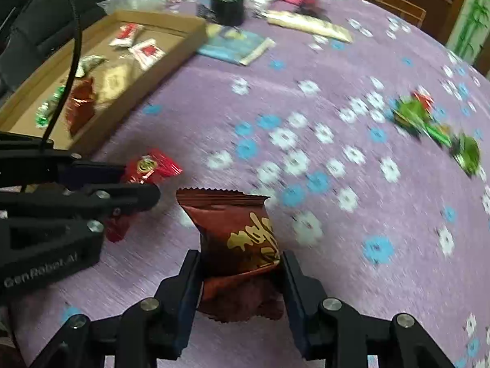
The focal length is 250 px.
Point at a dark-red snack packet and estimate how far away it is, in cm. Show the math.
Position in the image: (240, 253)
Opposite edges: (201, 259), (277, 244)
Size in the image = sqrt((277 - 201)^2 + (259 - 244)^2) = 77 px
Physical size ≈ 3.4 cm
Distance from the camera = focal length * physical size / size in the image = 250 * 3.4 / 77 = 11.0 cm
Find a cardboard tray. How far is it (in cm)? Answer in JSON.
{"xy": [172, 32], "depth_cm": 30.9}
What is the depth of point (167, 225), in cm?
18.8
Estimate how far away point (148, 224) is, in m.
0.188
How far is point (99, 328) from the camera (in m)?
0.064
